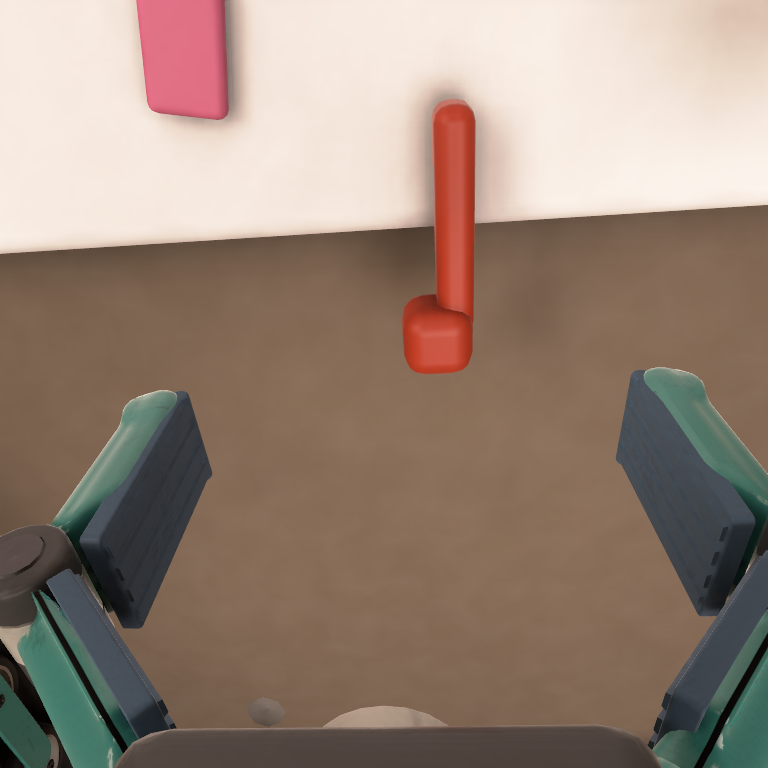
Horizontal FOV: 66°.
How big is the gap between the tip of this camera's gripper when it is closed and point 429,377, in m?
0.320

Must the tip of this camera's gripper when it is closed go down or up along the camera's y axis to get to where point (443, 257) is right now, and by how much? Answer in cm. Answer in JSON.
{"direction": "up", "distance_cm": 7.4}

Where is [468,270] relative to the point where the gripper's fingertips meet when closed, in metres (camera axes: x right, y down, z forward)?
(0.039, -0.068, 0.171)

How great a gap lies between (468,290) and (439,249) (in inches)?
1.08

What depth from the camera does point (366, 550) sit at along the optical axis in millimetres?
563

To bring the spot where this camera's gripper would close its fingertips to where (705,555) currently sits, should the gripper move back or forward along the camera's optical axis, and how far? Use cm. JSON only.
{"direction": "back", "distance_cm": 3.9}

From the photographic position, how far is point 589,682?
0.675 meters

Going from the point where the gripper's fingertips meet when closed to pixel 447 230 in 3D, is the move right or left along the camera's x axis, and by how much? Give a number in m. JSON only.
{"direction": "right", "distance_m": 0.026}

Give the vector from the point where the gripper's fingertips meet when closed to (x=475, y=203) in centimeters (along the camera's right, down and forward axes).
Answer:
(4.4, -10.7, 18.6)

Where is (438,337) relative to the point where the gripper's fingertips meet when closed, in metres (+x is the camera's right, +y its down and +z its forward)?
(0.024, -0.034, 0.180)

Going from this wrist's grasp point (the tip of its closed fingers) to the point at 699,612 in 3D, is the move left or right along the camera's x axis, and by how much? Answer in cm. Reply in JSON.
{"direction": "right", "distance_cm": 4.9}

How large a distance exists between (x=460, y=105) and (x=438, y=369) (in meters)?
0.133

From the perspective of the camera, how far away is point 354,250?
400 mm

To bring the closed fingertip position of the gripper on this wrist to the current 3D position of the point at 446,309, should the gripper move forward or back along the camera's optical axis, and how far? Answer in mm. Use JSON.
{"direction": "forward", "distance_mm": 183}

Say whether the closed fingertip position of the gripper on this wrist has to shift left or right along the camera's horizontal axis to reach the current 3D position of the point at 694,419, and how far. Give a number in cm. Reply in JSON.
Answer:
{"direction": "right", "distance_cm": 5.2}

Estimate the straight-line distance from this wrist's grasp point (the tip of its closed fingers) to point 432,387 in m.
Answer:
0.325

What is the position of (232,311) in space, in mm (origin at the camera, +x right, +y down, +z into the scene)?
(-110, -53, 428)

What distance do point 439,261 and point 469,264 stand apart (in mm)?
16

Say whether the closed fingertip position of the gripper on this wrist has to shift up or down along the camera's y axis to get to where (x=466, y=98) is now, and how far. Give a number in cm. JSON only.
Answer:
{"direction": "up", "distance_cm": 15.1}

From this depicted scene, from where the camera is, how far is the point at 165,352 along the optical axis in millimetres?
448
